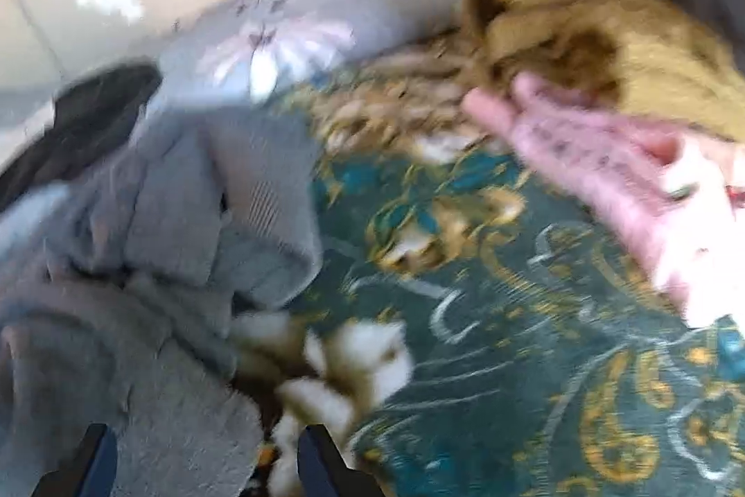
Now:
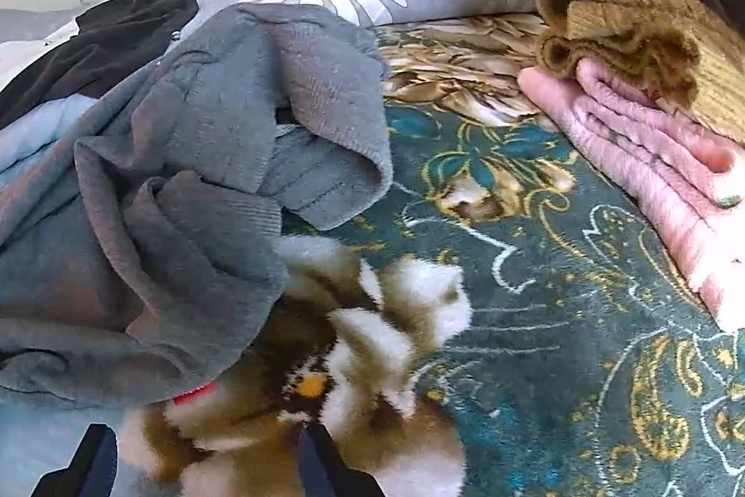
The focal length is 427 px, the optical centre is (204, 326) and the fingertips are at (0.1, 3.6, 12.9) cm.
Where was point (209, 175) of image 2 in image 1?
[162, 270]
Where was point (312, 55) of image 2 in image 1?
[239, 152]
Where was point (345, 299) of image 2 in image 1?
[292, 371]
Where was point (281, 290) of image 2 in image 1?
[232, 370]
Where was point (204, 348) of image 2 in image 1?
[166, 427]
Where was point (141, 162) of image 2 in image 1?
[102, 263]
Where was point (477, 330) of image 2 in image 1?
[417, 385]
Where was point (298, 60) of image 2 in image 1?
[228, 157]
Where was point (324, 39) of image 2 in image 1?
[248, 135]
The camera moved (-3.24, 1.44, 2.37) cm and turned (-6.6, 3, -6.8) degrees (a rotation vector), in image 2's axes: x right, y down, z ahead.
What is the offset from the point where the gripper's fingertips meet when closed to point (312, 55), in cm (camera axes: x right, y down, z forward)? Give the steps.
In image 1: (239, 152)
Lens distortion: too large to triangulate
Depth by eye ≈ 14.1 cm
Right of the camera ≈ 4.3 cm
Down from the camera ≈ -10.8 cm
Offset = (right, down, depth) - fingertips = (4.3, -10.8, 14.1) - (0.1, 3.6, 12.9) = (4.2, -14.4, 1.2) cm
If I closed now, would that point be between the fingertips? no
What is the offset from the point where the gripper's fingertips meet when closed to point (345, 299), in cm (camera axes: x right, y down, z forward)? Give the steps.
In image 1: (292, 371)
Lens distortion: small
Without the rotation = (292, 371) rotated by (6.6, -3, 6.8) degrees = (265, 330)
Disparity in x = 265 - 345 = -80 px
Pixels from centre = 265 - 204 = 61 px
Depth = (focal length · move right - pixels from centre · move ahead) / disparity = (427 · (-3.24) - 61 · 2.37) / (-80) = (-1383.48 - 144.57) / (-80) = -1528.05 / (-80) = 19.1 cm
Right of the camera ≈ 6.5 cm
Down from the camera ≈ -1.2 cm
Offset = (right, down, depth) - fingertips = (6.5, -1.2, 19.1) - (0.1, 3.6, 12.9) = (6.4, -4.8, 6.2) cm
If I closed now, would that point be between the fingertips? no
